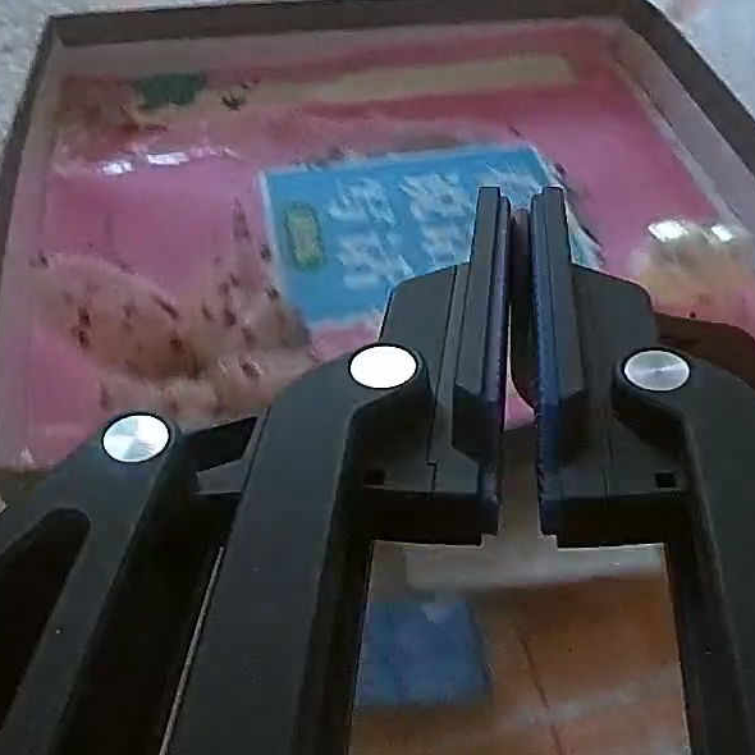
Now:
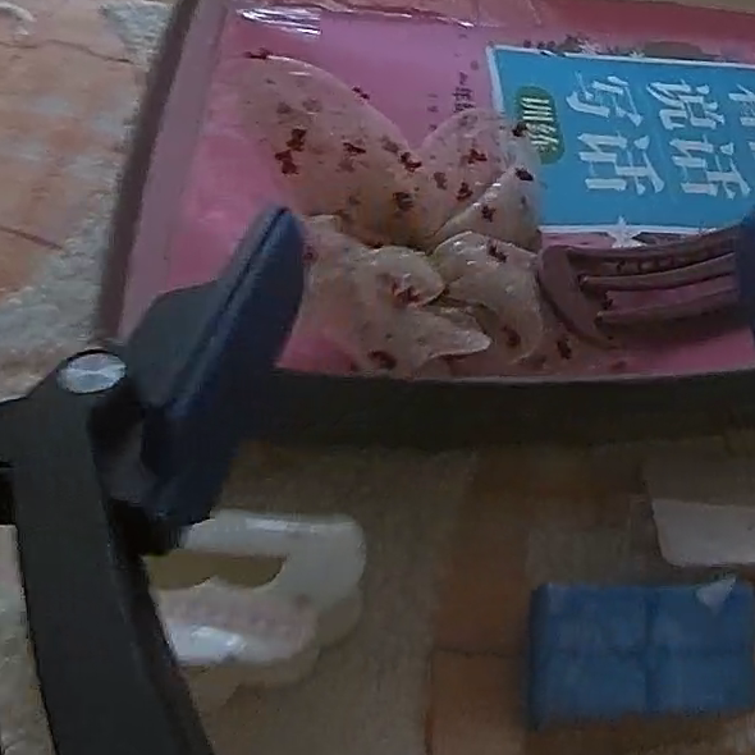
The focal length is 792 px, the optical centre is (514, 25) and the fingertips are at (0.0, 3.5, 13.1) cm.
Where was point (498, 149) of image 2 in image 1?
[257, 274]
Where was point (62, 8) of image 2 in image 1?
out of view
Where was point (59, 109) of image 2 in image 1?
out of view
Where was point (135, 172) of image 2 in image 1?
out of view
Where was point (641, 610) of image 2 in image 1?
[385, 626]
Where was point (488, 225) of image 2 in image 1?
[251, 343]
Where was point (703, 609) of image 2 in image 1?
[427, 621]
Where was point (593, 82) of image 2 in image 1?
[352, 189]
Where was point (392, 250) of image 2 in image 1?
[174, 382]
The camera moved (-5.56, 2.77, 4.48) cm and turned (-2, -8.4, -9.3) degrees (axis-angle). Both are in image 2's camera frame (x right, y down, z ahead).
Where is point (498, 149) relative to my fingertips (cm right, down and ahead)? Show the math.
Match in image 1: (257, 274)
Lens distortion: too large to triangulate
Depth by eye ≈ 22.9 cm
Right of the camera = (x - centre x) × depth / focal length = (498 - 514) × 22.9 / 792 = -0.5 cm
Down from the camera = (y - centre y) × depth / focal length = (149 - 25) × 22.9 / 792 = 3.6 cm
Offset = (right, down, depth) - fingertips = (-0.5, 3.6, 22.9) - (0.0, 3.5, 13.1) = (-0.5, 0.1, 9.8) cm
Between the fingers? no
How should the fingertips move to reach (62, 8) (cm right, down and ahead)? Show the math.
Match in image 1: out of view, so can't triangulate
Depth by eye ≈ 25.6 cm
Right of the camera ≈ -16.6 cm
Down from the camera ≈ -0.6 cm
Offset = (right, down, depth) - fingertips = (-16.6, -0.6, 25.6) - (0.0, 3.5, 13.1) = (-16.6, -4.1, 12.5) cm
Between the fingers? no
